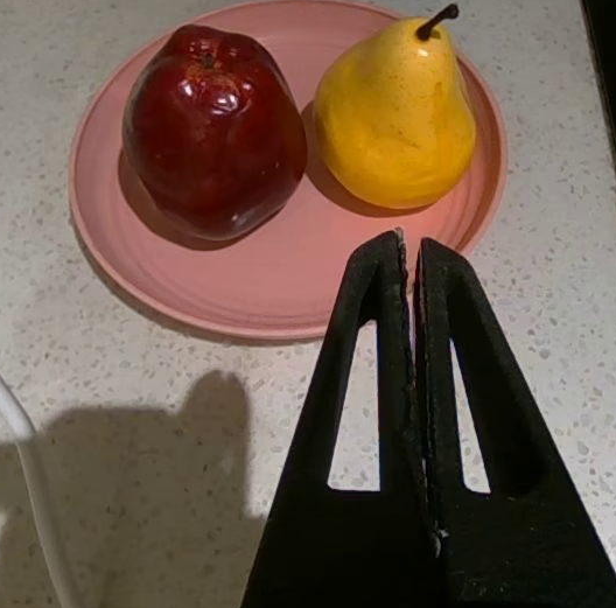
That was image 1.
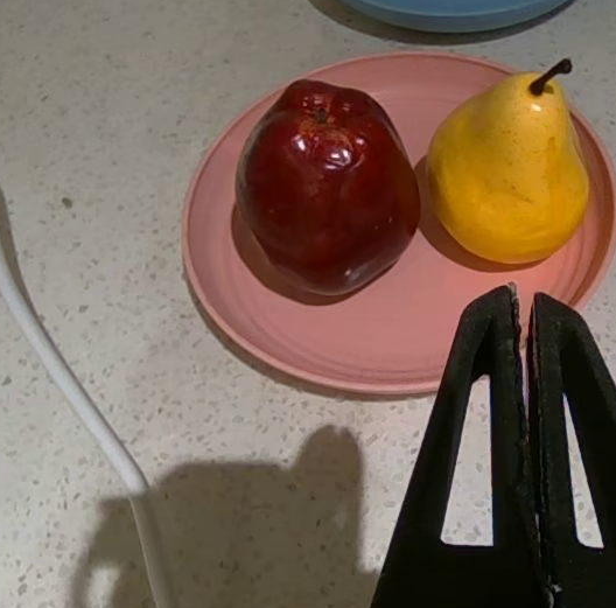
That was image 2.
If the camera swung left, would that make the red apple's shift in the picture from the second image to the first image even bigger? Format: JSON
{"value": "no"}
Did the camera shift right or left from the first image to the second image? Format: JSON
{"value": "left"}
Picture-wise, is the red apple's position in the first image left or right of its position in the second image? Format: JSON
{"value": "left"}
